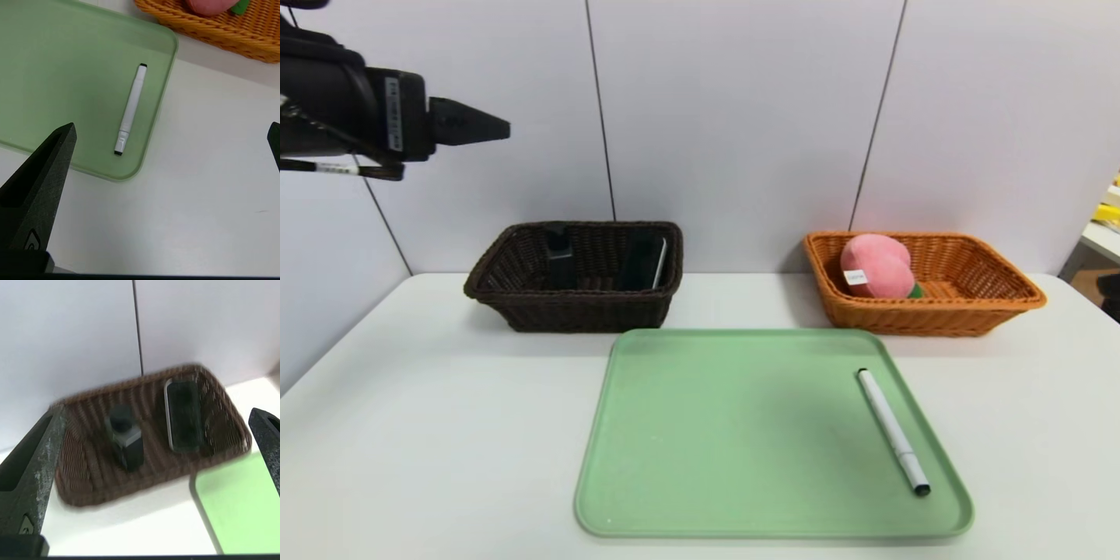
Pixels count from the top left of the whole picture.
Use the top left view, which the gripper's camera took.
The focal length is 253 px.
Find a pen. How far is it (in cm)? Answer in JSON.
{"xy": [130, 109], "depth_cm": 39.4}
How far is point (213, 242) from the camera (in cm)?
37.9
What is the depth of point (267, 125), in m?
0.416
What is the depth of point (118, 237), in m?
0.375
